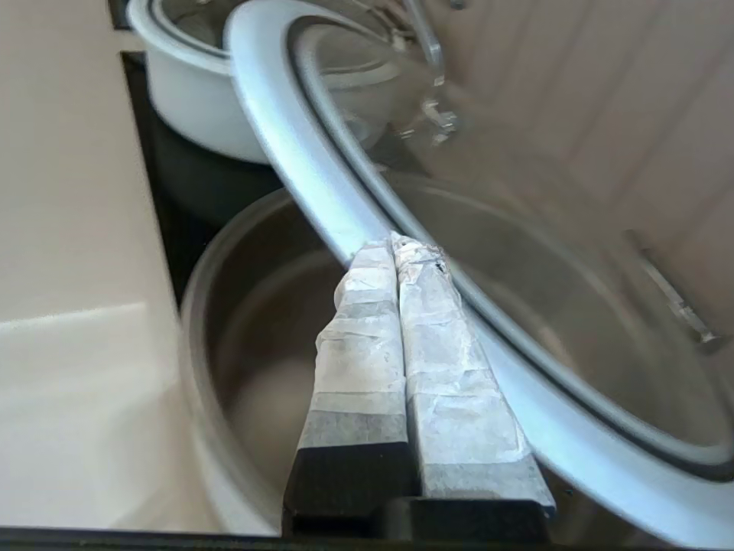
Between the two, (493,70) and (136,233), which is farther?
(493,70)

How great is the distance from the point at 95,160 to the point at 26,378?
28.1cm

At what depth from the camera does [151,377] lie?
1.227 ft

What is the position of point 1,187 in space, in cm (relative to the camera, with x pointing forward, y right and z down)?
(48.3, -37.1, -8.9)

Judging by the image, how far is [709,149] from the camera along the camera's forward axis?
41.8 centimetres

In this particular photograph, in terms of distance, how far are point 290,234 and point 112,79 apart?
471 mm

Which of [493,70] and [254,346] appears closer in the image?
[254,346]

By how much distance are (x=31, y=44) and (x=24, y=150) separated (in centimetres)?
29.2

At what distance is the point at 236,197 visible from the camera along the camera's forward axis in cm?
53.3

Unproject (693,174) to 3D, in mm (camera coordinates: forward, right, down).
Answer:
(433, 285, -88)

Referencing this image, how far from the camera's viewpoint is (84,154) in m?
0.54

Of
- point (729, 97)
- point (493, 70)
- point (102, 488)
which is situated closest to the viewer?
point (102, 488)

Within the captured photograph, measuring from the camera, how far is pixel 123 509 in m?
0.31

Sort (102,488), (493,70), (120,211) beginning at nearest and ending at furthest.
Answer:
(102,488) → (120,211) → (493,70)

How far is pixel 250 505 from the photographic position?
22.1 centimetres

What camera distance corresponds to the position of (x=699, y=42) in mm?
414

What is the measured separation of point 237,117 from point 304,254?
0.718ft

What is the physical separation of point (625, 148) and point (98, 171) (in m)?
0.55

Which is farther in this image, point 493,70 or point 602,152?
point 493,70

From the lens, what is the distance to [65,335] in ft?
1.25

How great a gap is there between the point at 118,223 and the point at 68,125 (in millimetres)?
202

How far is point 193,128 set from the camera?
572 millimetres

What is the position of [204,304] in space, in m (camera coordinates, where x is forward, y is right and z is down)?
(0.297, -0.099, 0.018)
